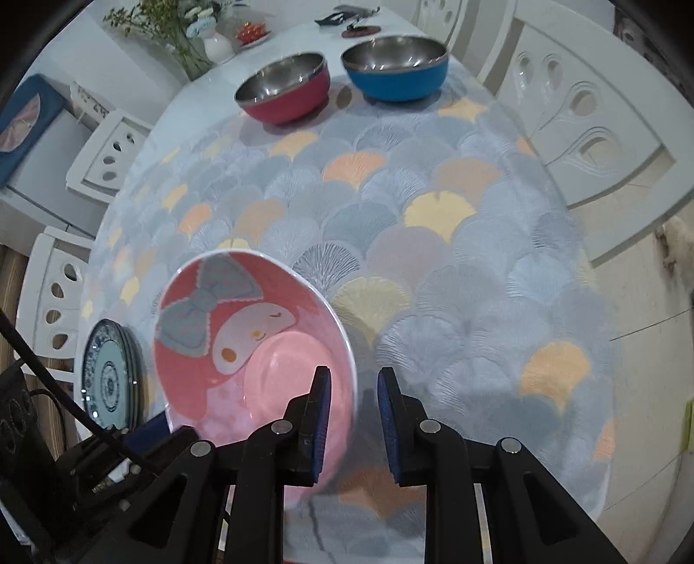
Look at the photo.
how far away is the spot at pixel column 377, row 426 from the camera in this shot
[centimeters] 15.4
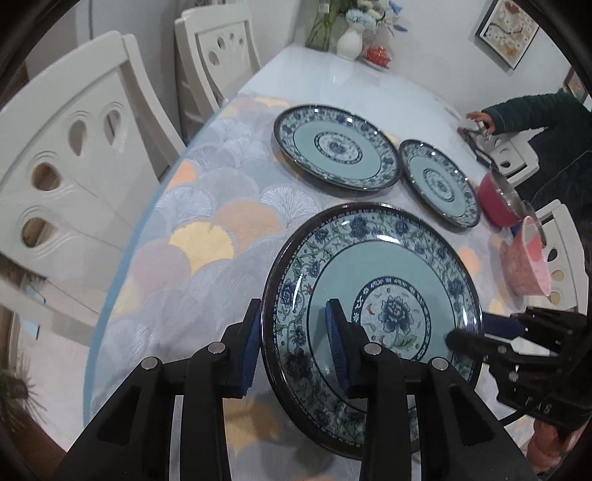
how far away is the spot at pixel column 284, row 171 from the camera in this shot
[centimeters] 24.0
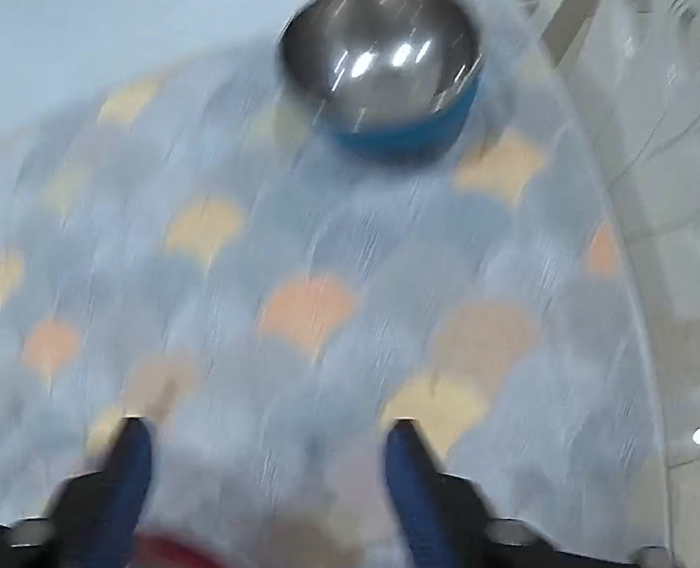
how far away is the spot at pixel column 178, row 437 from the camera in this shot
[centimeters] 27.8
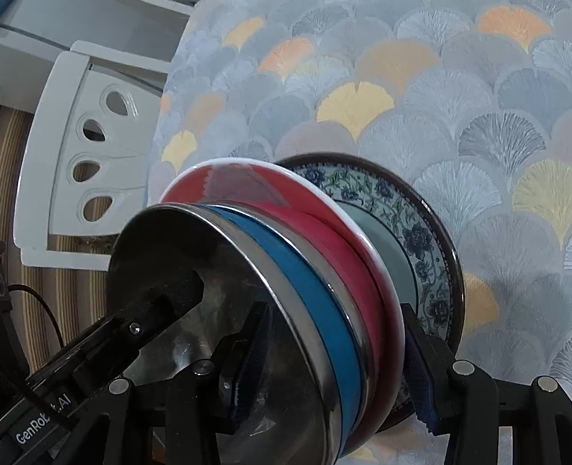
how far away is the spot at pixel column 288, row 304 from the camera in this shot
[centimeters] 6.5
